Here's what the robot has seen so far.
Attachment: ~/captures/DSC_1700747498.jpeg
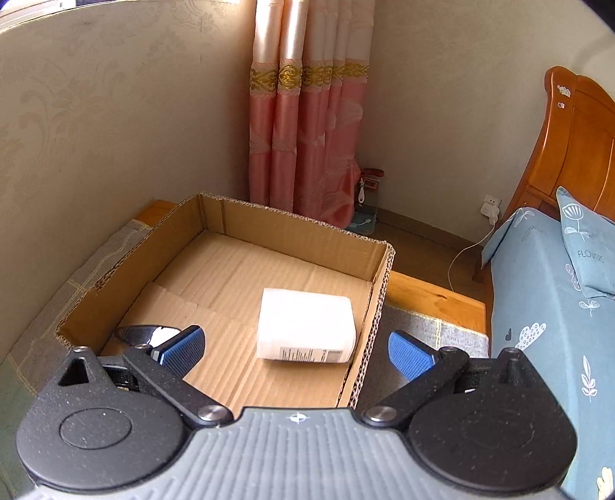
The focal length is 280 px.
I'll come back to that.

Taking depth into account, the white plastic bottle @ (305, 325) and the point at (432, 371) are 17.7 centimetres apart.
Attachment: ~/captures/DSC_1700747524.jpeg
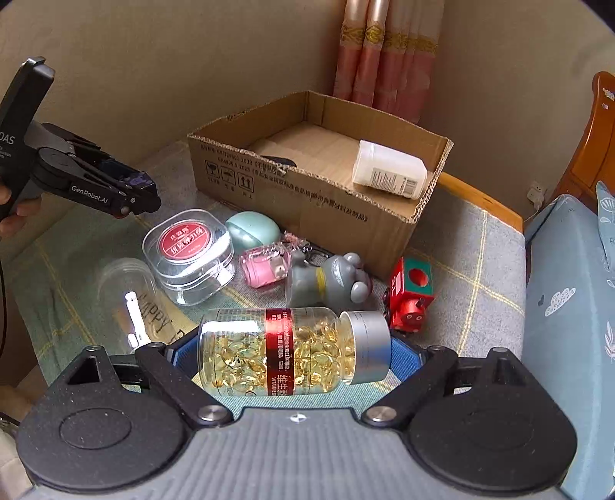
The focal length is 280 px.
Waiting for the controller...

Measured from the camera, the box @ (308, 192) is 24.5 centimetres away.
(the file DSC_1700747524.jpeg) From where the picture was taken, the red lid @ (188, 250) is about 22.8 centimetres away.
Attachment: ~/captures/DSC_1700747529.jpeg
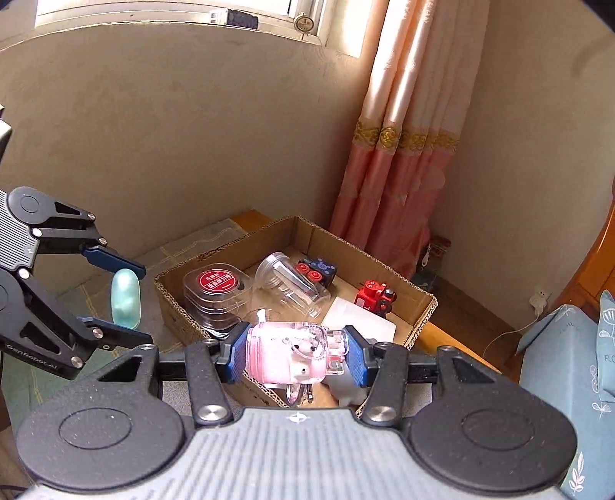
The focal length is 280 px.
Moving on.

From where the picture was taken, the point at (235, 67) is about 36.9 centimetres away.
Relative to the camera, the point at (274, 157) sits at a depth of 56.2 centimetres.
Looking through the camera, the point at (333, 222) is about 80.8 centimetres away.
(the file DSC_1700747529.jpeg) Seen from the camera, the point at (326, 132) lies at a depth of 63.5 centimetres.
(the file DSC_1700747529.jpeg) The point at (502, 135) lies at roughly 87.0 centimetres from the camera.
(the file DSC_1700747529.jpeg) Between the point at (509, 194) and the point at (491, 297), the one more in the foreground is the point at (509, 194).
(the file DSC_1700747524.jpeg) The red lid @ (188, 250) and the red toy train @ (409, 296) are 18.1 centimetres apart.
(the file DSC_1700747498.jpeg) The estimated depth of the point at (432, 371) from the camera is 7.3 centimetres.
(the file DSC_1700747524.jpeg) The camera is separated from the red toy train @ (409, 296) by 20.6 centimetres.
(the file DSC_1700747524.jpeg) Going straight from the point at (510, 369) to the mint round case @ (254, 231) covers 23.9 centimetres.
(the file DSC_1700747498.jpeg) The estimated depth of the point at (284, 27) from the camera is 41.7 centimetres.
